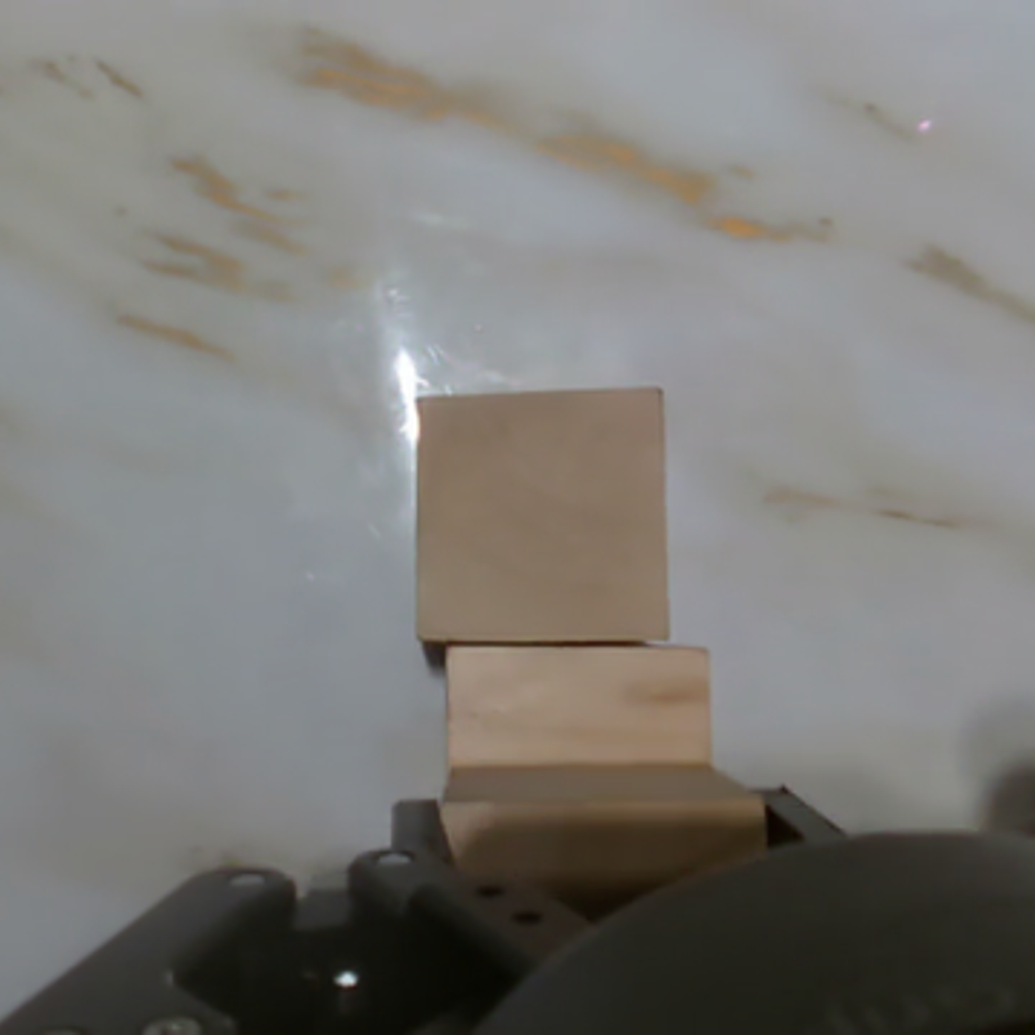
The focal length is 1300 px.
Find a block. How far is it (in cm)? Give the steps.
Pixel: (544, 536)
Endpoints: (536, 394), (543, 641)
Size in the image = sqrt((543 - 536)**2 + (641 - 394)**2) = 247 px
True size ~ 4.8 cm
Distance from the camera = focal length * true size / size in the image = 1300 * 4.8 / 247 = 25.3 cm
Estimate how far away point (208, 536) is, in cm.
30.4
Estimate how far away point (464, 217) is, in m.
0.305
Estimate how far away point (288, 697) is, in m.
0.299
